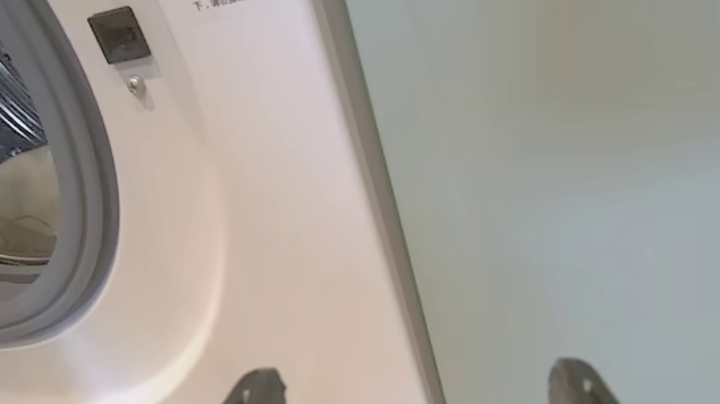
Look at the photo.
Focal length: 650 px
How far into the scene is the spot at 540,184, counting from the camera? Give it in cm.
28.5
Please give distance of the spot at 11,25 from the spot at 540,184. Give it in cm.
25.3
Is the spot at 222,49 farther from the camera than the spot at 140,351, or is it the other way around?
spot at 140,351
